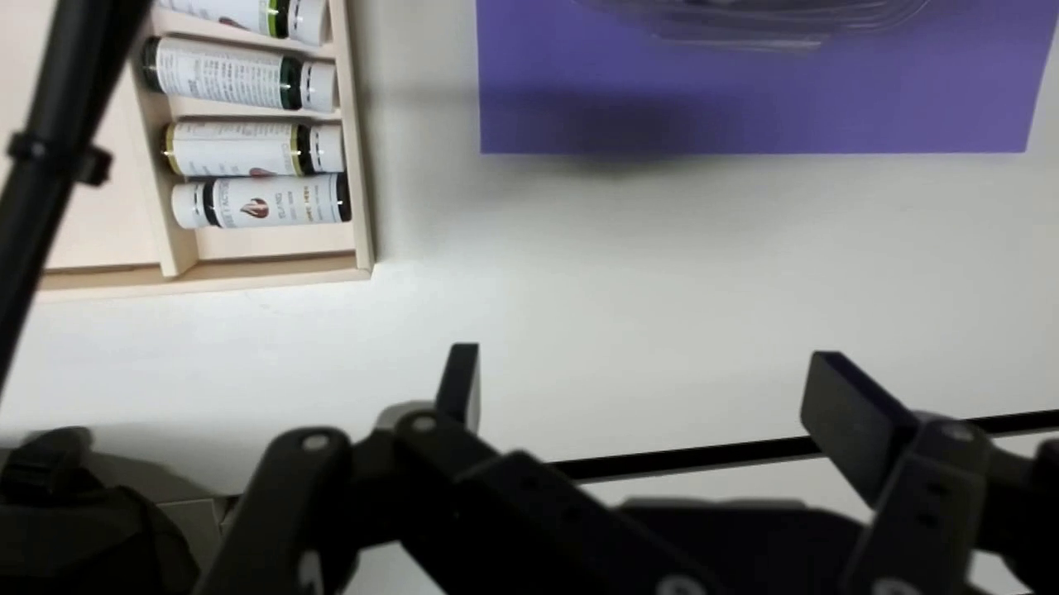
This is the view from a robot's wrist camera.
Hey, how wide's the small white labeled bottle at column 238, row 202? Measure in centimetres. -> 2.3 cm.
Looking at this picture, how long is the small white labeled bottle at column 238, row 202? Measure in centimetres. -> 8.0 cm.
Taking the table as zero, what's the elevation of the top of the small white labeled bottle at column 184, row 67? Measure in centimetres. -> 2.0 cm.
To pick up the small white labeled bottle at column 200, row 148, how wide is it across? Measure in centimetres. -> 2.4 cm.
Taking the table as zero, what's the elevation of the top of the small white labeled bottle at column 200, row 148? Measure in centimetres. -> 2.3 cm.
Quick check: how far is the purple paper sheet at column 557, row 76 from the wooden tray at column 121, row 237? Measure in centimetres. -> 23.1 cm.
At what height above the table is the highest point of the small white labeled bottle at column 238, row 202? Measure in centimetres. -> 2.5 cm.
